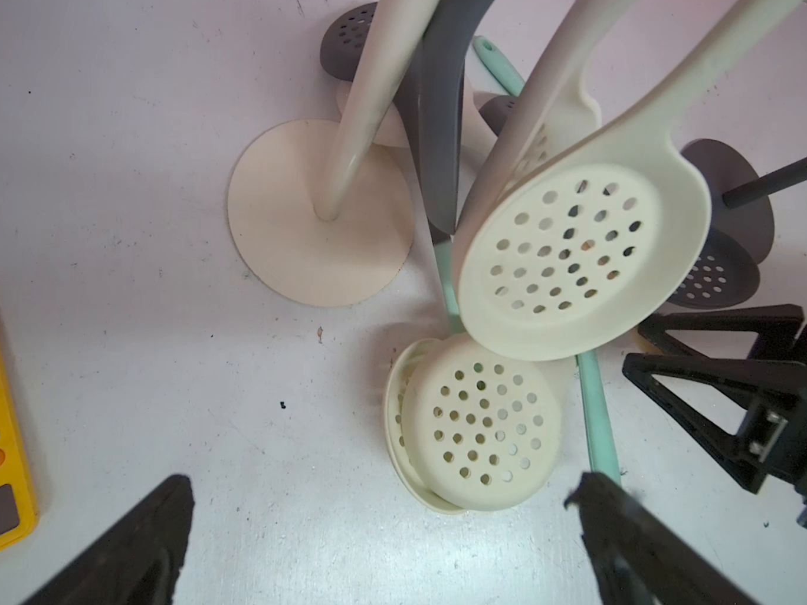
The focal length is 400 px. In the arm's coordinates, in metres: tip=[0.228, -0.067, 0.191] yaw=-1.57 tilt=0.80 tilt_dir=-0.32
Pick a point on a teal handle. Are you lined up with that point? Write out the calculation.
Teal handle: pixel (492, 58)
Going straight down, the gripper lands at: (298, 434)
Gap right in the picture: about 0.163 m
Gap up in the picture: about 0.314 m
Picture right, in the arm's axes = (cos(yaw), sin(yaw)) = (cos(-1.57), sin(-1.57)) = (0.001, -1.000)
Picture up, in the arm's axes = (-sin(yaw), cos(yaw)) = (1.000, 0.001)
Move = gap right * picture right + gap up * picture up = 0.163 * (0.001, -1.000) + 0.314 * (1.000, 0.001) = (0.314, -0.163) m
Target = tip + move = (0.228, -0.067) + (0.314, -0.163) = (0.542, -0.230) m
Distance to move = sqrt(0.314^2 + (-0.163)^2) = 0.354 m
Lined up (within 0.02 m)? 0.354 >= 0.02, so no
